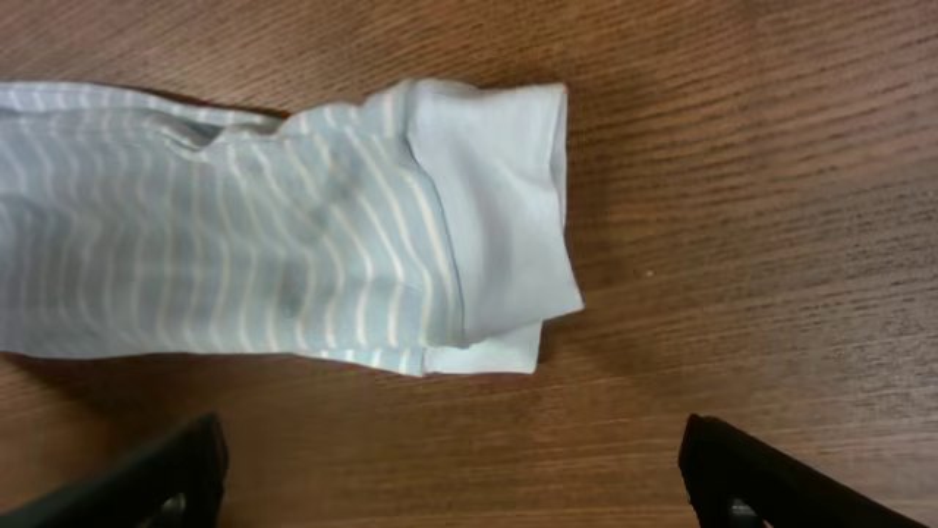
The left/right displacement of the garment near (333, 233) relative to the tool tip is 4.3 cm to the left.
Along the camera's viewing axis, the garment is 15.5 cm out.
